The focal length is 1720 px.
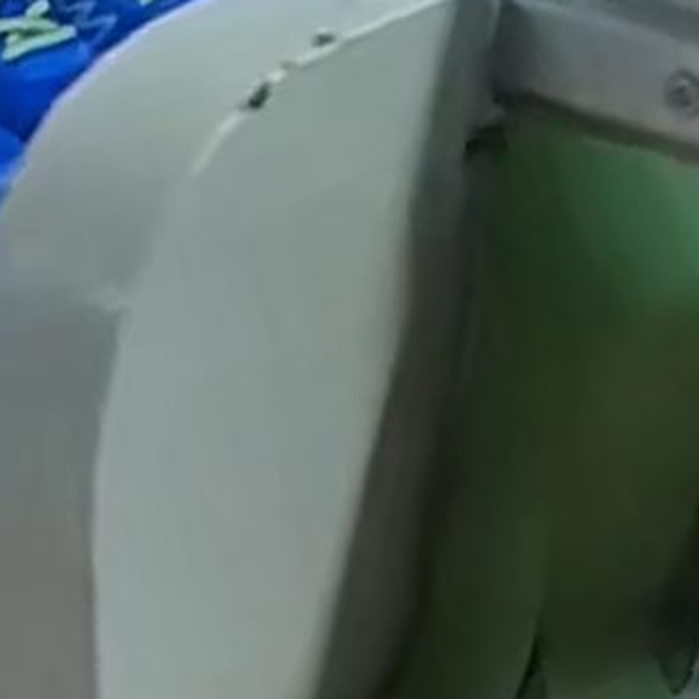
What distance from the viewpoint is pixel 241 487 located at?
0.458 meters

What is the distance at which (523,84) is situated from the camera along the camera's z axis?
1.359 feet

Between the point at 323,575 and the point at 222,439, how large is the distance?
74 millimetres

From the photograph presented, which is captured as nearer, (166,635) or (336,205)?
(336,205)

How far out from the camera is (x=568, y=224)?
421mm

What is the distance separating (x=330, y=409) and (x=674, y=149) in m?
0.113

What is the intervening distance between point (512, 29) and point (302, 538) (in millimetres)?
157

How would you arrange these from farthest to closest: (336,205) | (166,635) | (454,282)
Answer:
(166,635), (454,282), (336,205)

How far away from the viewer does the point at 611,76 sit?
0.397m

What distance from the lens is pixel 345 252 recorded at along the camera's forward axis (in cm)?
39.9

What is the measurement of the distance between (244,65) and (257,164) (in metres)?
0.020

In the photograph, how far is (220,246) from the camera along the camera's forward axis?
368 mm

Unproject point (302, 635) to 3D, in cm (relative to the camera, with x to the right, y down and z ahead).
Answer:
(-1.4, 8.4, 51.1)

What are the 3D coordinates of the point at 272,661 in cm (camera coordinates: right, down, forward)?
(-2.3, 9.3, 51.6)

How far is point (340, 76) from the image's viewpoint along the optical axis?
361 mm

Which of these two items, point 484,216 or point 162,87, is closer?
point 162,87

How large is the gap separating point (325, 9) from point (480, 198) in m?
0.065

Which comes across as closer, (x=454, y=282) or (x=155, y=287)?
(x=155, y=287)

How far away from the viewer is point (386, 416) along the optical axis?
456 millimetres

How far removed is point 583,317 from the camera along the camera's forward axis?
0.443 m

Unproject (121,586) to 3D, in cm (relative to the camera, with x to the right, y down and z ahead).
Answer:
(-6.3, 6.5, 48.3)

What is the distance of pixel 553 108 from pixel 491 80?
1.7 cm

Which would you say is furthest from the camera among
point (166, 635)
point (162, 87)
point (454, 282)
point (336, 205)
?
point (166, 635)
